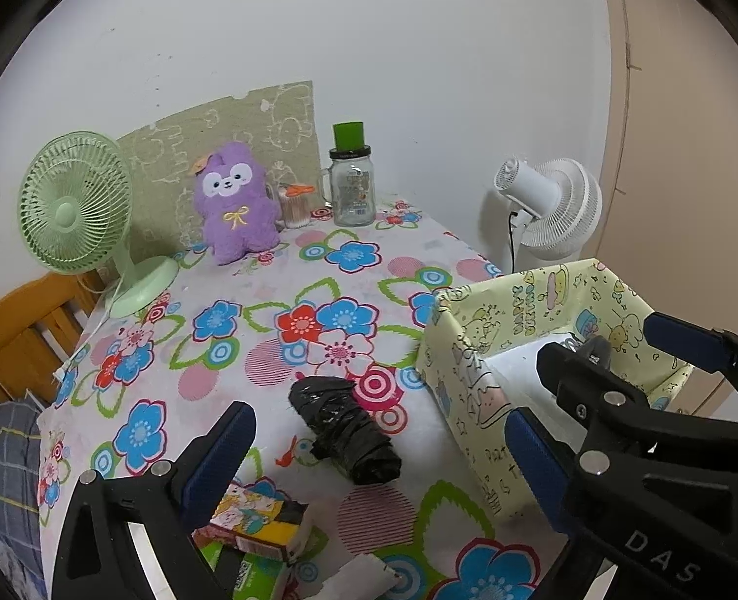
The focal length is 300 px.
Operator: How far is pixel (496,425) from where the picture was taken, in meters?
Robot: 0.142m
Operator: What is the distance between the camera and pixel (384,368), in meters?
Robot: 0.286m
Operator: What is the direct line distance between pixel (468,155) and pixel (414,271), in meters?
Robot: 0.478m
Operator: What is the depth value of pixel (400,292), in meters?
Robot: 0.379m
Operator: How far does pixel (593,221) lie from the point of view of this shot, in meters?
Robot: 0.544m
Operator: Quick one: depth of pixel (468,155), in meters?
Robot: 0.692m
